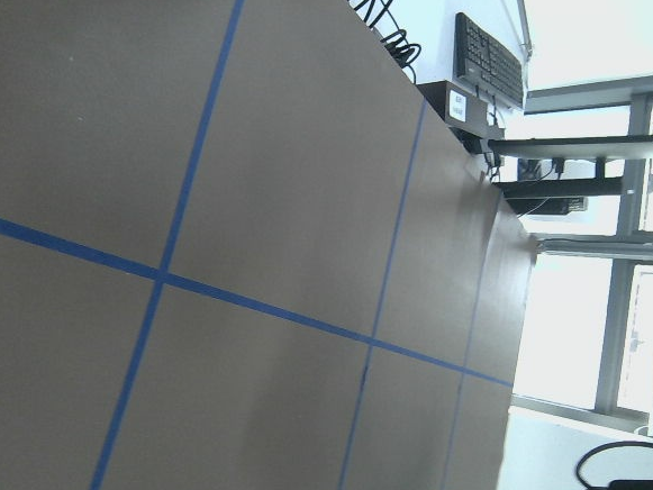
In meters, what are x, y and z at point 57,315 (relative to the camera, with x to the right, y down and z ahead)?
(-0.200, 0.052, 0.384)

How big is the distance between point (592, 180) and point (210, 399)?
0.95 meters

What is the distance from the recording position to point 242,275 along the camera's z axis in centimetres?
53.1

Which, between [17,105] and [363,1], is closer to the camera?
[17,105]

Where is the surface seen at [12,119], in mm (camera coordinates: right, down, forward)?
(-215, -86, 355)

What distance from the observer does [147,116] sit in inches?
17.21

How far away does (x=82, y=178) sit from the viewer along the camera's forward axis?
1.298ft

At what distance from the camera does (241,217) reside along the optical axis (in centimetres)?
52.6

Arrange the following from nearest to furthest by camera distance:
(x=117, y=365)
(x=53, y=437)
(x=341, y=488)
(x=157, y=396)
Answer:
(x=53, y=437) < (x=117, y=365) < (x=157, y=396) < (x=341, y=488)

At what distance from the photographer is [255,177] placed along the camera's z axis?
0.54m

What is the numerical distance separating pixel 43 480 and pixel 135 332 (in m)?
0.13

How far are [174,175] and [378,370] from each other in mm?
430

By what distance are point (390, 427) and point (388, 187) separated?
0.36 meters

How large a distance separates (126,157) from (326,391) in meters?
0.38

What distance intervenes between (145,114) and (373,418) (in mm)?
524

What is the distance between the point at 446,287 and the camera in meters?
0.92

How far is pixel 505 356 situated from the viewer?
118.4cm

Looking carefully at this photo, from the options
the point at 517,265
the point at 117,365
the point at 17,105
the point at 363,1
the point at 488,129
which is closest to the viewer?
the point at 17,105

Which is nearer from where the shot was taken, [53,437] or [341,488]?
[53,437]

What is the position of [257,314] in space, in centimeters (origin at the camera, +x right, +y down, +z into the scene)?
(-7.3, 7.3, 55.1)

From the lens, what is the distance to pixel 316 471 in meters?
0.64

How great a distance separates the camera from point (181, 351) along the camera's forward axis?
47.5 cm

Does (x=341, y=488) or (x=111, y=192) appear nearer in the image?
(x=111, y=192)
